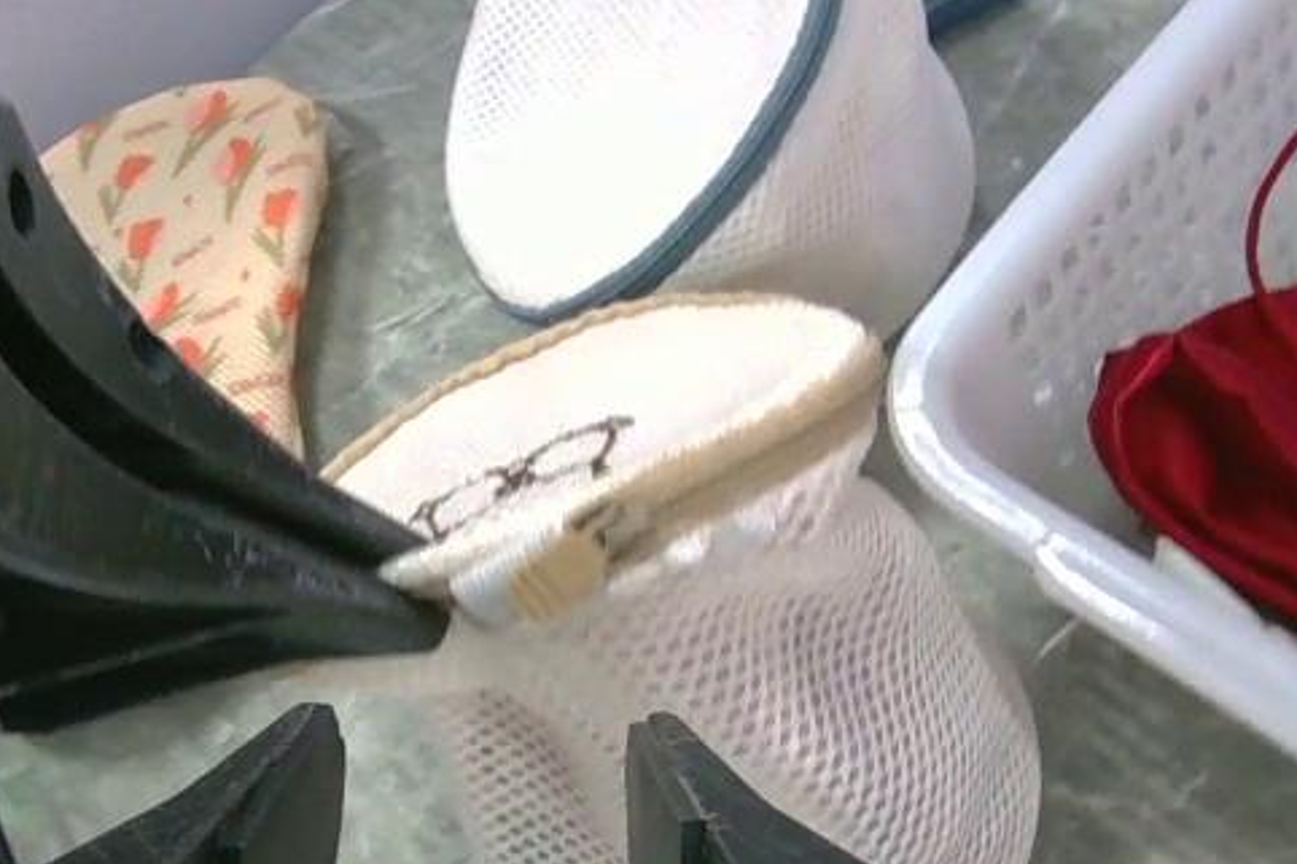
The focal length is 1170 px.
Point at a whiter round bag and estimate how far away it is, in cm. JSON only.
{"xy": [709, 138], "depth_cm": 31.7}
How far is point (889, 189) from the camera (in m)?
0.335
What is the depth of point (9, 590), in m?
0.169
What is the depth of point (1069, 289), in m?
0.293
